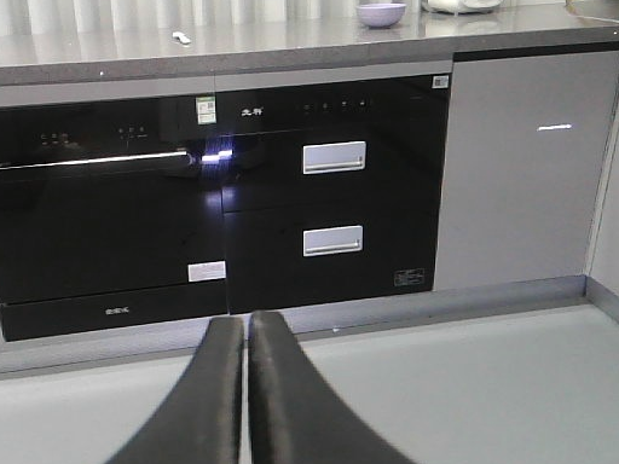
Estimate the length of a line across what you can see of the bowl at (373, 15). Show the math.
Physical size ≈ 11.5 cm
Opposite edges: (358, 16), (403, 14)
Size in pixels = √((403 - 358)² + (16 - 14)²) = 45 px
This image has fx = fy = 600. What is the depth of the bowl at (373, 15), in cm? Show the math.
Distance from the camera = focal length × physical size / size in pixels = 600 × 11.5 / 45 = 153.3 cm
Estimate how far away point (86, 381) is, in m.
1.58
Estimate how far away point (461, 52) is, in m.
1.45
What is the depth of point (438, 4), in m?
1.89
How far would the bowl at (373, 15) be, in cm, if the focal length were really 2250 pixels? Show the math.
Distance from the camera = focal length × physical size / size in pixels = 2250 × 11.5 / 45 = 575.0 cm
